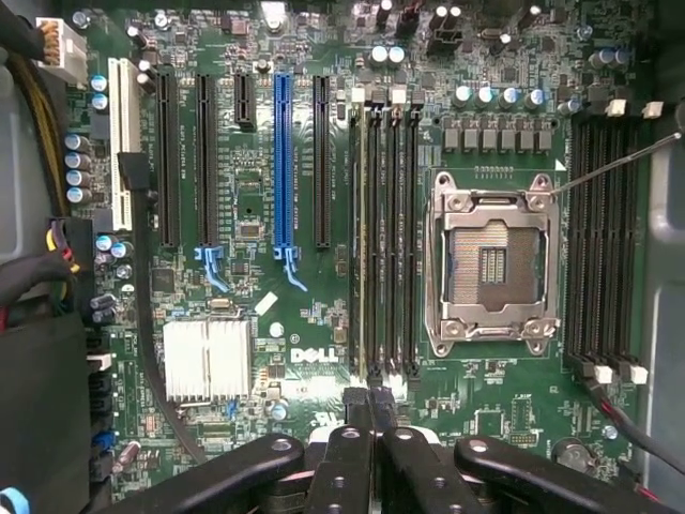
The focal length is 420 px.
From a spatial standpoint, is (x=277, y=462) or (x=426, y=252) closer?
(x=277, y=462)

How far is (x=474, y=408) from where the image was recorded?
9.57 inches

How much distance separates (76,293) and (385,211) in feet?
0.542

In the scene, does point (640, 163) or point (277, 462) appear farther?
point (640, 163)

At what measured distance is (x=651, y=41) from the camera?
234 mm

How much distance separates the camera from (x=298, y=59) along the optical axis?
226 millimetres

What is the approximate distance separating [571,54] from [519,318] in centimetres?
15.1

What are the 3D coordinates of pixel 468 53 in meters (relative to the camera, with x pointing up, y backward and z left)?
(0.115, -0.230, -0.070)

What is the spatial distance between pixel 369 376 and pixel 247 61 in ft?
0.602

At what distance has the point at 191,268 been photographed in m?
0.231

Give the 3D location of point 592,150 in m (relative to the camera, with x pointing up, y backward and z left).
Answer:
(0.063, -0.235, -0.142)

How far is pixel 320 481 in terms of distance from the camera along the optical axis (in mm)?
85

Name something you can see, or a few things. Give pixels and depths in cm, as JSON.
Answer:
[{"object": "silver heatsink", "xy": [206, 359], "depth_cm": 22.6}, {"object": "empty processor socket", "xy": [492, 263], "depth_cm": 23.5}, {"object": "motherboard", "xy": [268, 161], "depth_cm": 22.9}]

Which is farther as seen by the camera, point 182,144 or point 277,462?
point 182,144

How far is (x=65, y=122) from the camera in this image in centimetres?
21.9

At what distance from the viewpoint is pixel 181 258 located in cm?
23.0

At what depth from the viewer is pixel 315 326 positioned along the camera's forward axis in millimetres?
235

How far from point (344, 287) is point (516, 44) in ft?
0.541
